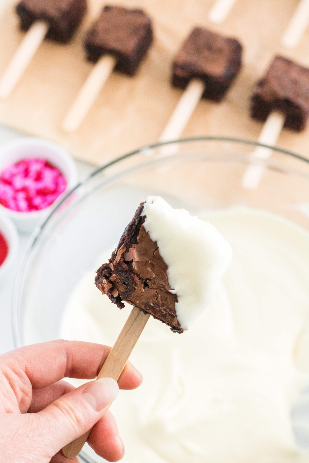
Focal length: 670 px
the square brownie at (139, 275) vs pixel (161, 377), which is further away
Between the square brownie at (139, 275) and pixel (161, 377), the greater distance from the camera belongs to pixel (161, 377).
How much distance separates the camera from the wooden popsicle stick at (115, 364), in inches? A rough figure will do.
The z-distance from the camera to the wooden popsicle stick at (115, 364) is 14in.
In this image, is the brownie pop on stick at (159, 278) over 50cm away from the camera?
No.
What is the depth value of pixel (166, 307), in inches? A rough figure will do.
In this image, the depth of pixel (166, 307) is roughly 13in.
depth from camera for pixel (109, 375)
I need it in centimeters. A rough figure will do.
Pixel (109, 375) appears at a camera distance of 35cm.
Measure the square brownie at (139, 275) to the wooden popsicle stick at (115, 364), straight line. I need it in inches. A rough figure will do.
The distance of the square brownie at (139, 275) from the wooden popsicle stick at (115, 364) is about 2in.
